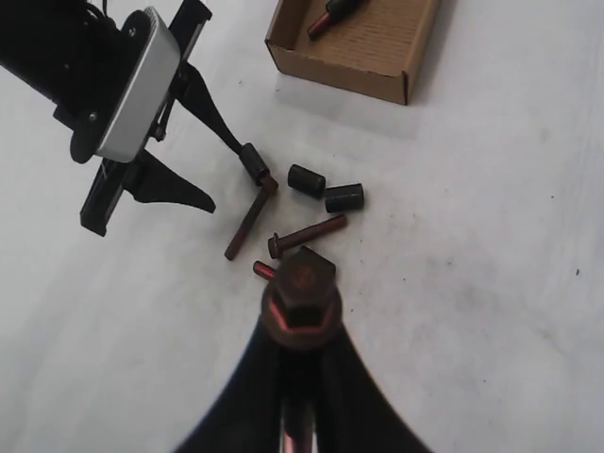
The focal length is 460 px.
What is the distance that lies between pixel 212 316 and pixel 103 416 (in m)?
0.125

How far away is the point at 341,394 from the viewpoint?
0.090 m

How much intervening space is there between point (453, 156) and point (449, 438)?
0.699 ft

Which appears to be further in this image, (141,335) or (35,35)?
(141,335)

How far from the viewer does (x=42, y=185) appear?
1.732ft

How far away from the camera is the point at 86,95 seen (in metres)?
0.290

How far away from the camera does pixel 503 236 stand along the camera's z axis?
36.2 cm

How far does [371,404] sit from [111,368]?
39.4 cm

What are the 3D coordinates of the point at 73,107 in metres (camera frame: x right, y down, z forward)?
(-0.139, -0.061, 0.291)

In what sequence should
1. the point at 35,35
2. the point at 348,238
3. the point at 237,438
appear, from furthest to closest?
the point at 348,238 > the point at 35,35 > the point at 237,438

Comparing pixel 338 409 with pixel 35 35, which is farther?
pixel 35 35

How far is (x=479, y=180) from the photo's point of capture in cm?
38.2

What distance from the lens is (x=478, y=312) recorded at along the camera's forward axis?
347mm

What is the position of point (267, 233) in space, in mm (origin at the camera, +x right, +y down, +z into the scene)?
(-31, 23, 420)

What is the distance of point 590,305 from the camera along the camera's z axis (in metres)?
0.329

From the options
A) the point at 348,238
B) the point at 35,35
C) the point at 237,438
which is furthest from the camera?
the point at 348,238

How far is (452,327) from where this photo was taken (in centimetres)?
34.9

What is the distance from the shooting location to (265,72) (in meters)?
0.489

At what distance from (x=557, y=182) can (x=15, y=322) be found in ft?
1.656

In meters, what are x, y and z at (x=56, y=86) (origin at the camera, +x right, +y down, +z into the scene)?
(-0.146, -0.072, 0.284)

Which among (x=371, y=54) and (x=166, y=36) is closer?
(x=166, y=36)

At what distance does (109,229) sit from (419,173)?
0.304 meters

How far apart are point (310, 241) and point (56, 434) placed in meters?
0.277
